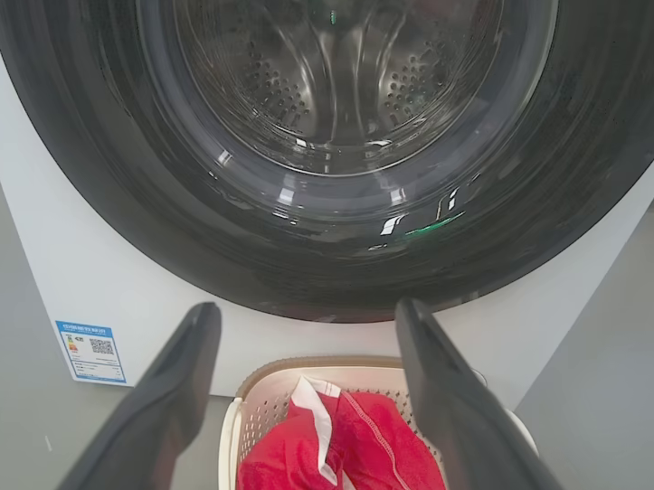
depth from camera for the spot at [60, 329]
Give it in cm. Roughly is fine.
Around 53 cm.
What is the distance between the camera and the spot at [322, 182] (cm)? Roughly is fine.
The spot at [322, 182] sits about 44 cm away.
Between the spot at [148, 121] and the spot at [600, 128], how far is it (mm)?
Just about 359 mm.
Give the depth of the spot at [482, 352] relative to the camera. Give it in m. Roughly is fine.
The depth is 0.54 m.
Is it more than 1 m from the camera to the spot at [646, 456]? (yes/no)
no
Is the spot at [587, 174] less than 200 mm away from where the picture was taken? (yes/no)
no
